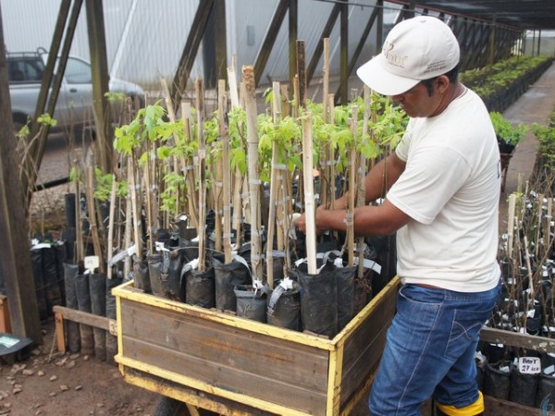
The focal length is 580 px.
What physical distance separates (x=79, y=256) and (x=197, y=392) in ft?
6.35

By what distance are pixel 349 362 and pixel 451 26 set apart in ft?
59.4

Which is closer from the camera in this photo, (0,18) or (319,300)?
(319,300)

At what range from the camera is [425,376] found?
84.2 inches

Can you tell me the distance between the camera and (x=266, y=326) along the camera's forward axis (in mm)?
2112

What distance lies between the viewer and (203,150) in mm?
2274

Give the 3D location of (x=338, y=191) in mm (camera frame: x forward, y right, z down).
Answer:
(2972, 313, -83)

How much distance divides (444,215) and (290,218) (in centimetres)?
61

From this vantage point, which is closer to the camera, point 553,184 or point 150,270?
point 150,270

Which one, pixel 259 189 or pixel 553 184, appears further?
pixel 553 184

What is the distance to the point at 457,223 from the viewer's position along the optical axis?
205 centimetres

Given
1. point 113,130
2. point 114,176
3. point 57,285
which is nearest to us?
point 114,176

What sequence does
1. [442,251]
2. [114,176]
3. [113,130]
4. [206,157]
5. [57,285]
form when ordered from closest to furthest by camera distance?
[442,251] < [206,157] < [114,176] < [57,285] < [113,130]

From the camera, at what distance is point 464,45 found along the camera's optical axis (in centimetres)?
2000

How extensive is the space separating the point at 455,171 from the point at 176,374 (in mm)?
1370

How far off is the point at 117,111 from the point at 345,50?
4.46 m

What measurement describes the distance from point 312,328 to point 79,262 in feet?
7.70

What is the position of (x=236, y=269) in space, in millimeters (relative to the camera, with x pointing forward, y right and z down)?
(2296, -163, 244)

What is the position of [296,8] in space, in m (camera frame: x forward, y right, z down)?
(7.56, 0.25, -2.61)

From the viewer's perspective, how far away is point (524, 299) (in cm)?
349

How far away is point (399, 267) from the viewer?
226cm

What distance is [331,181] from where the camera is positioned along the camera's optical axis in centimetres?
238

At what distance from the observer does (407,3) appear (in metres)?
11.7
